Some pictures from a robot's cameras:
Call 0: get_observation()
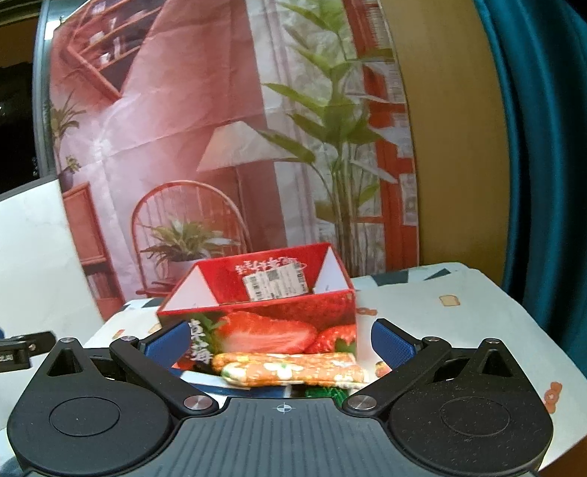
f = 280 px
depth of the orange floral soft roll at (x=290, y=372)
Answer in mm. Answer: 300 millimetres
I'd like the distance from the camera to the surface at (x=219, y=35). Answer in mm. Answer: 664 millimetres
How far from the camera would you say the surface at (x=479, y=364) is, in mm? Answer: 64 millimetres
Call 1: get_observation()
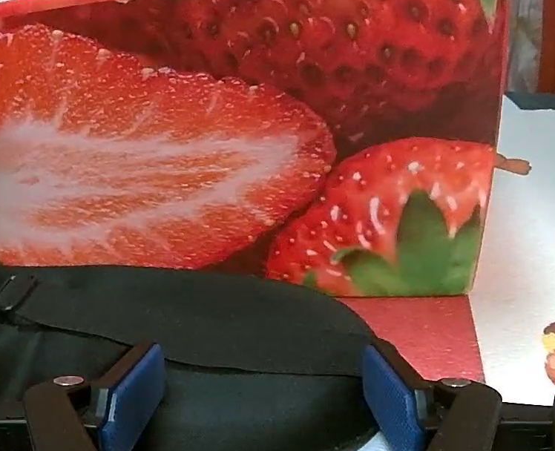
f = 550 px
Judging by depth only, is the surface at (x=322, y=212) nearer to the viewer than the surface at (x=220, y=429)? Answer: No
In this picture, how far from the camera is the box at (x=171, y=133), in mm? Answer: 201 millimetres
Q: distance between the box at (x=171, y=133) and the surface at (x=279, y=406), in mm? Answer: 111 millimetres
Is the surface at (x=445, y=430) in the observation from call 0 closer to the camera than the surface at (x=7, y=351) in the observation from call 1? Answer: Yes
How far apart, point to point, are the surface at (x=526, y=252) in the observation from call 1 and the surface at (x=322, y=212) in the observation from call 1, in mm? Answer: 119 millimetres
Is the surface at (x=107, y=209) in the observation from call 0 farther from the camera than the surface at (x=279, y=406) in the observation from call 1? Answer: Yes
